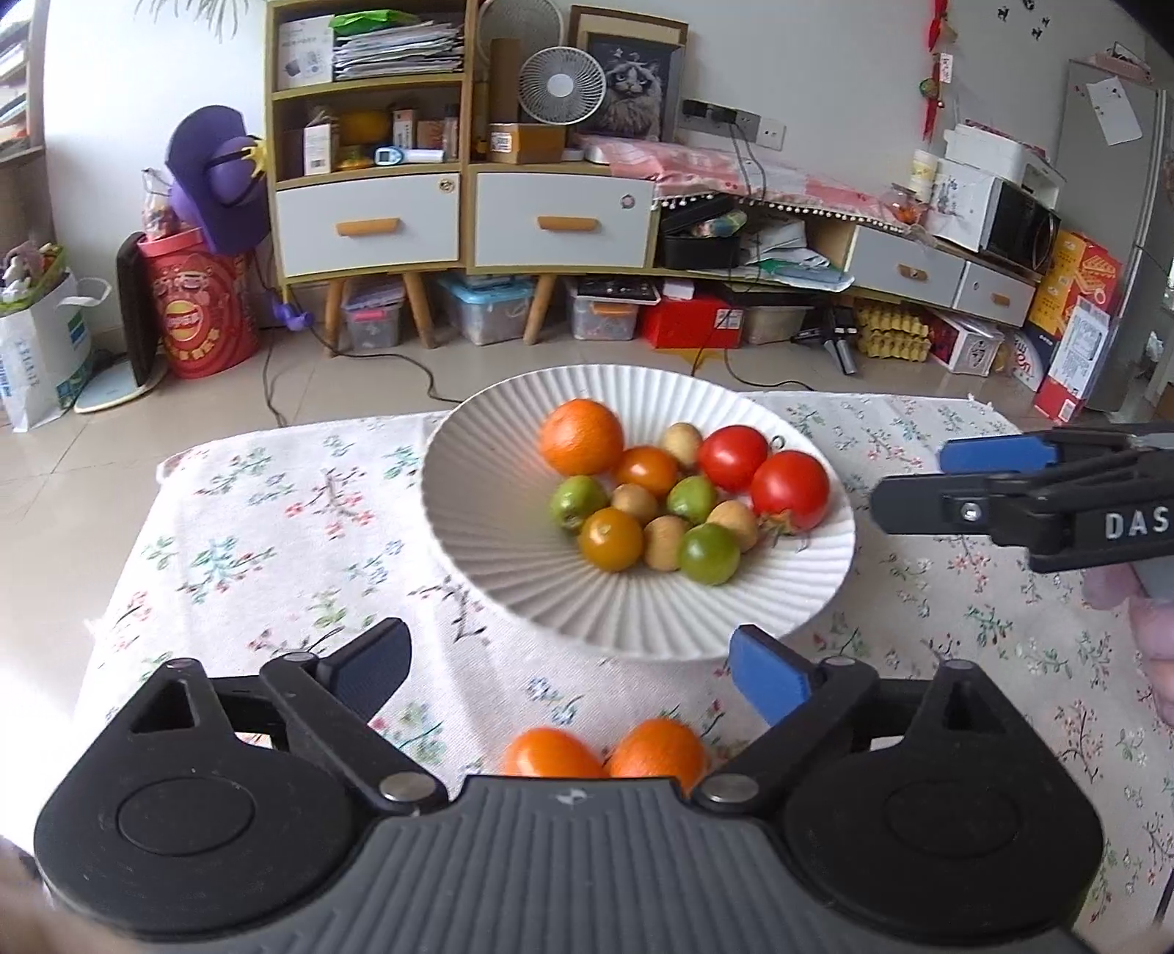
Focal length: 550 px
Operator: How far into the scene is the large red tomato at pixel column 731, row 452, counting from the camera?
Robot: 264 millimeters.
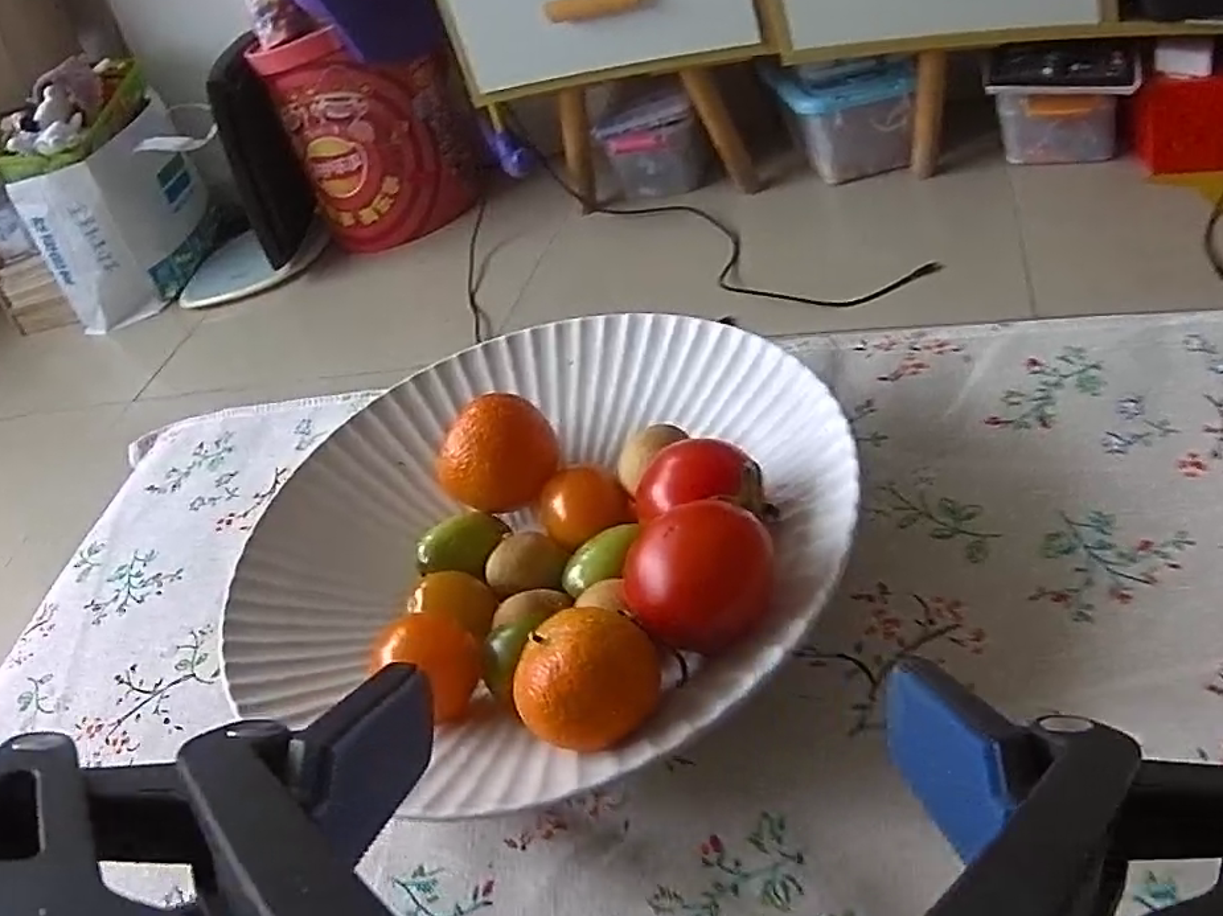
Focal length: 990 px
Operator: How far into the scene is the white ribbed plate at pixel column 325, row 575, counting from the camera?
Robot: 322 millimeters.
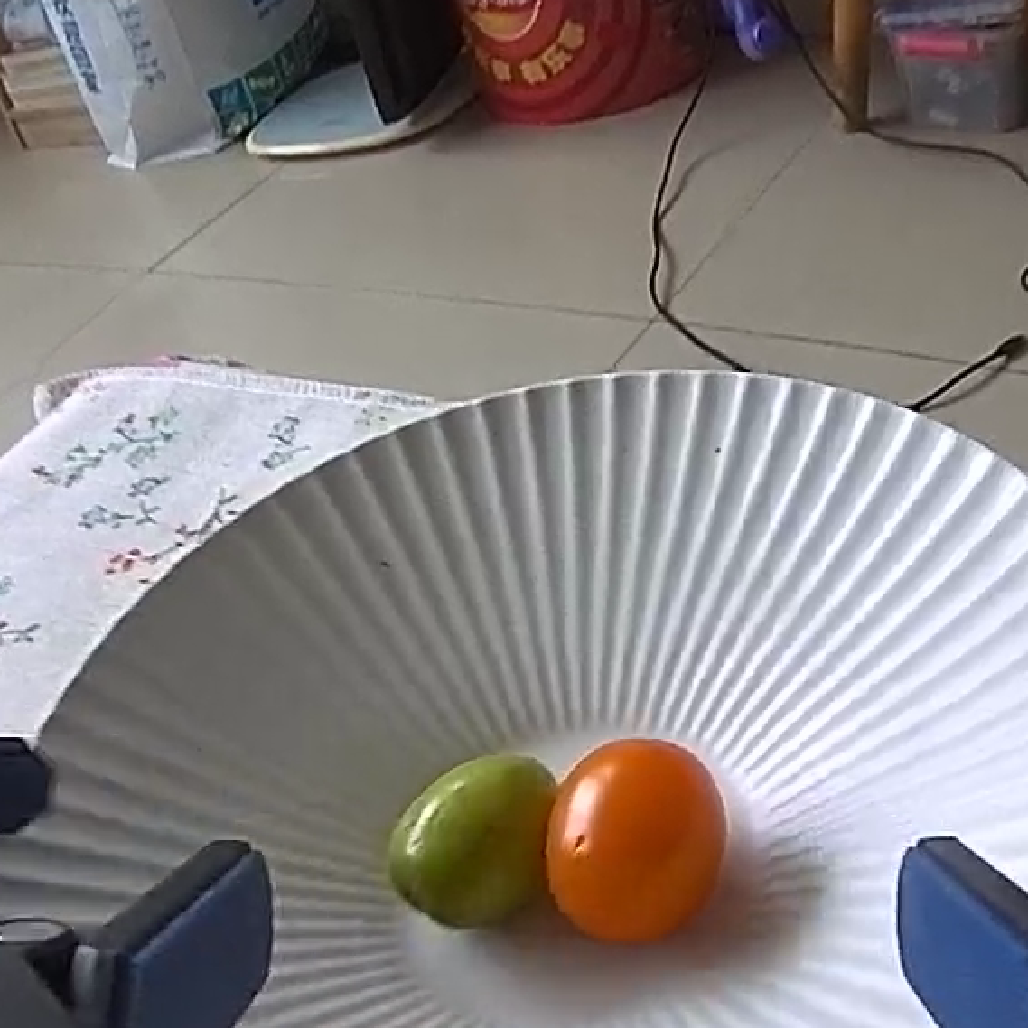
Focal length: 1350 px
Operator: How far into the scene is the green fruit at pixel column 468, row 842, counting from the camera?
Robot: 228 millimeters.
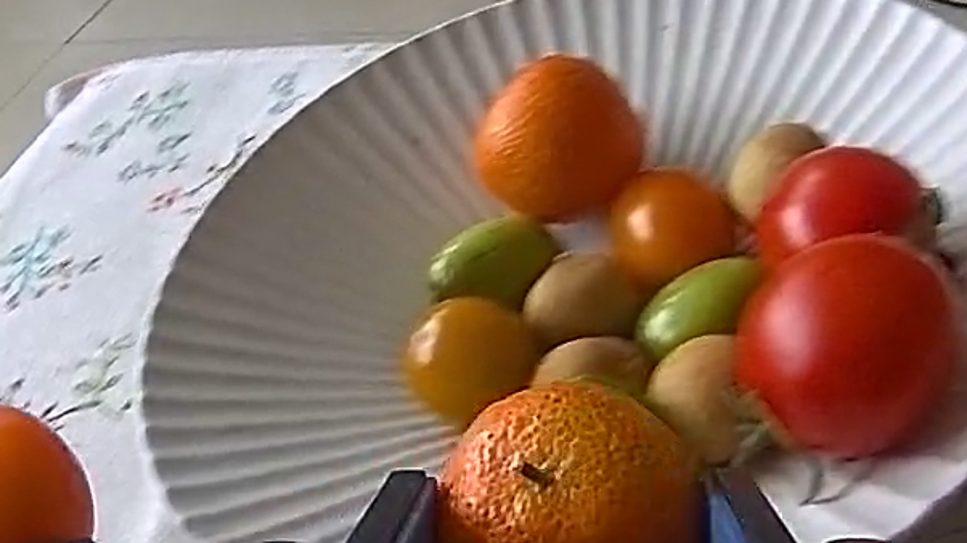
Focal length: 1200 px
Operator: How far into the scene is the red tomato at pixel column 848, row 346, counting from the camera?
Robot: 195 millimeters.
